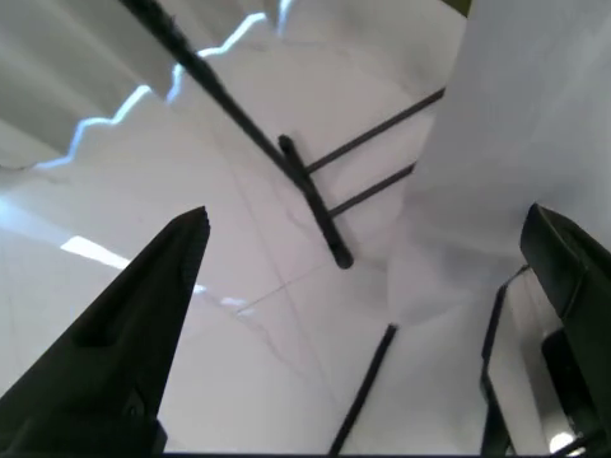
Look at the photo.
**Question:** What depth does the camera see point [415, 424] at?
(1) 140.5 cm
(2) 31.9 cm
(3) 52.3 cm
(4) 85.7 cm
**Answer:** (4)

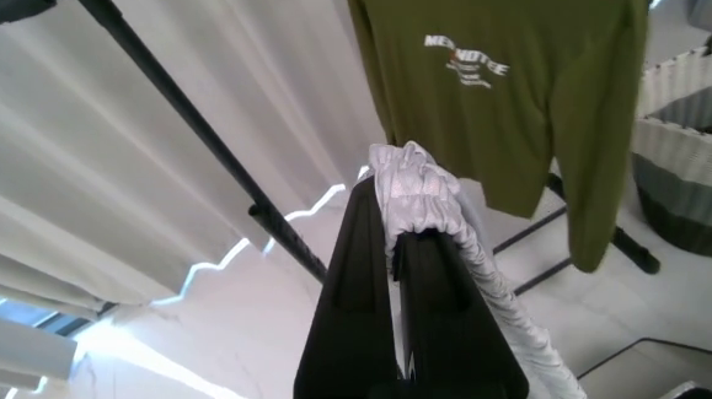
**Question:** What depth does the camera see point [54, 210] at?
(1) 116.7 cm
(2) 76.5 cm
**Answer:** (1)

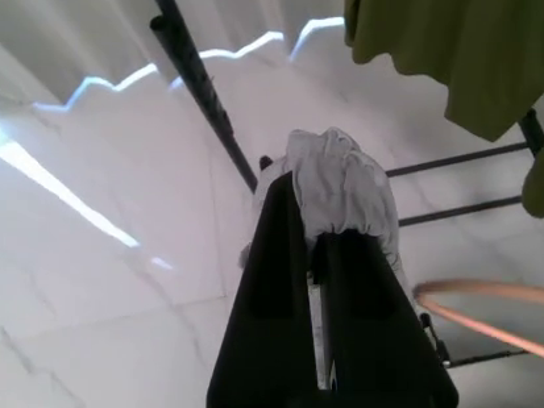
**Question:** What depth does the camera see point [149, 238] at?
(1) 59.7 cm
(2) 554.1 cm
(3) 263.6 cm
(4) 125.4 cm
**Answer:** (4)

